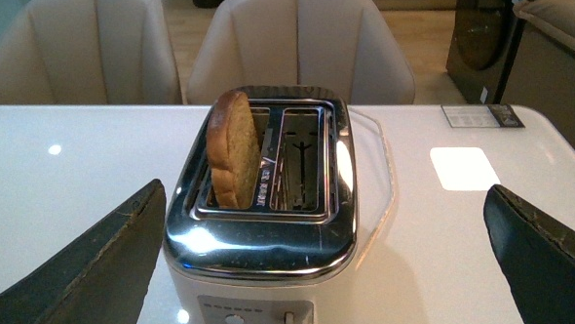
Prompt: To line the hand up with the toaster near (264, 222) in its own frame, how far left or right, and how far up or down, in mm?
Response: The in-plane displacement from the gripper axis to the toaster near (264, 222) amounts to 29 mm to the left and 147 mm down.

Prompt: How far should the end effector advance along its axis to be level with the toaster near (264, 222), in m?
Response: Counting only the direction the gripper points, the toaster near (264, 222) is ahead of the jaw tips by 0.131 m.

